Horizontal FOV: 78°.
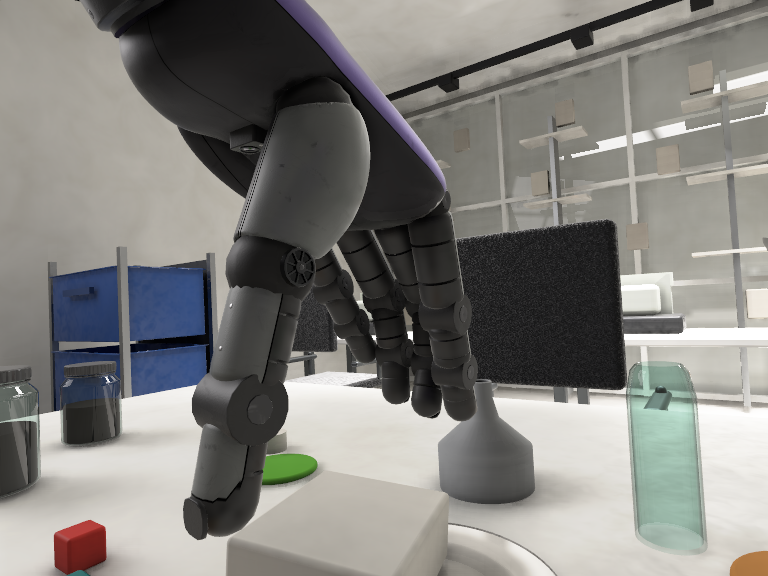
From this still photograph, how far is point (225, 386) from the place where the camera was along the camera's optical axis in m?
0.191

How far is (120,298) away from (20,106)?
1.626m

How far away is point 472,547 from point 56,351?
2.679 metres

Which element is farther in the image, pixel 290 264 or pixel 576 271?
pixel 576 271

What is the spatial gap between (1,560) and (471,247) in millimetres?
1160

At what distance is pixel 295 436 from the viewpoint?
0.774 meters

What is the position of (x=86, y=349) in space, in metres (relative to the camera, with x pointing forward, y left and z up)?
(2.552, 1.594, -0.329)

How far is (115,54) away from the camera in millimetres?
3210

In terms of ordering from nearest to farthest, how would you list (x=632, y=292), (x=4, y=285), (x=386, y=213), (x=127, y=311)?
(x=386, y=213)
(x=127, y=311)
(x=632, y=292)
(x=4, y=285)

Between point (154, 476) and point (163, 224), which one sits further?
point (163, 224)

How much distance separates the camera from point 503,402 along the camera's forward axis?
0.949 m

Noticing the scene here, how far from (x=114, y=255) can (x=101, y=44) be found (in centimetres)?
139.5

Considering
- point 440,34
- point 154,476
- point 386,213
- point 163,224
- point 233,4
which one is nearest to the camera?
point 233,4

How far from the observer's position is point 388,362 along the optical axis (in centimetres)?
38.5

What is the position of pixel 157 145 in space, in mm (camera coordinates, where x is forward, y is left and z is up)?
(3416, 1624, 1022)

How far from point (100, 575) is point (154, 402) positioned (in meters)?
0.820

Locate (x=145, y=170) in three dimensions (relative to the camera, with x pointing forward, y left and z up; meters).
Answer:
(3.332, 1.669, 0.822)

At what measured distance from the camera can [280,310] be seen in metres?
0.201

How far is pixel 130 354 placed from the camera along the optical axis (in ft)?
6.826

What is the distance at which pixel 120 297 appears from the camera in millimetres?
2034

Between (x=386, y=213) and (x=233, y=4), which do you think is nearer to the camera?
(x=233, y=4)

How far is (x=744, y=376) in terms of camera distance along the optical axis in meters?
3.561

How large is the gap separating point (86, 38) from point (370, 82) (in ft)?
12.195
